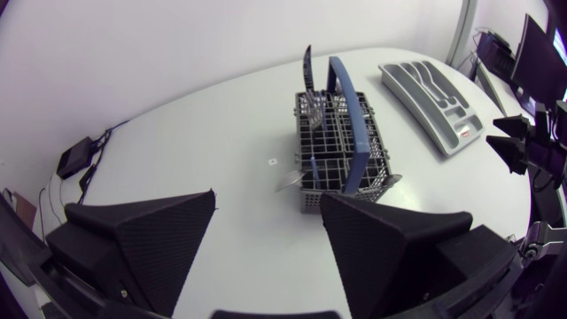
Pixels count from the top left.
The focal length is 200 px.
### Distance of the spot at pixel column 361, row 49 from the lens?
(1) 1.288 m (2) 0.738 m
(2)

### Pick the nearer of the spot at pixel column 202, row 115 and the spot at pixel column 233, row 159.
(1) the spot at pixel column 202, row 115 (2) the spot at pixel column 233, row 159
(2)

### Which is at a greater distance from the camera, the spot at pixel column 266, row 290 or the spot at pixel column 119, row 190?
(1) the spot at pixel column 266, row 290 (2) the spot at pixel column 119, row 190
(2)

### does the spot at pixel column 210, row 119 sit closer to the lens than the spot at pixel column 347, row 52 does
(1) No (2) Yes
(2)

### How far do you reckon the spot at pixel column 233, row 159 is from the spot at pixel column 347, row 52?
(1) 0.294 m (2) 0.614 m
(2)

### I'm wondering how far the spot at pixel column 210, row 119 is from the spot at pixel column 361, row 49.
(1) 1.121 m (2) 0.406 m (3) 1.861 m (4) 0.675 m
(4)

